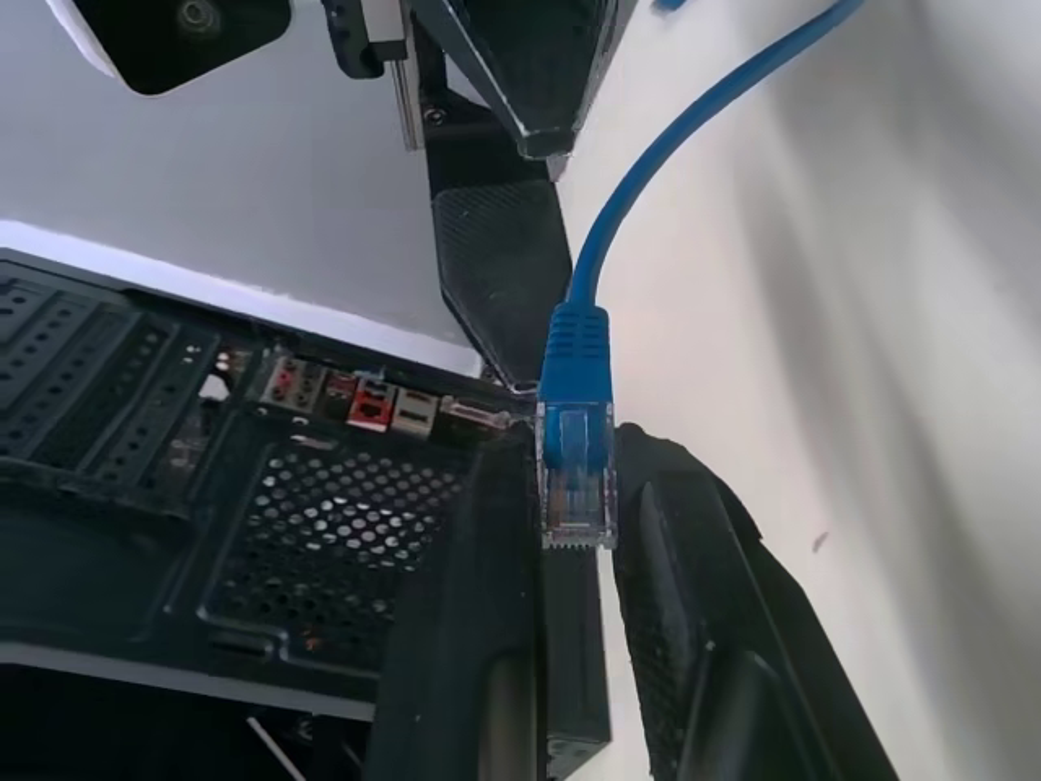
**How long is the plug at (x=576, y=399) physically?**
3.6 centimeters.

**How far is the plug at (x=576, y=399) from me, looking through this camera?**
8.9 centimeters.

**Give your best guess for how wide the plug at (x=576, y=399) is.**
1.0 centimeters.

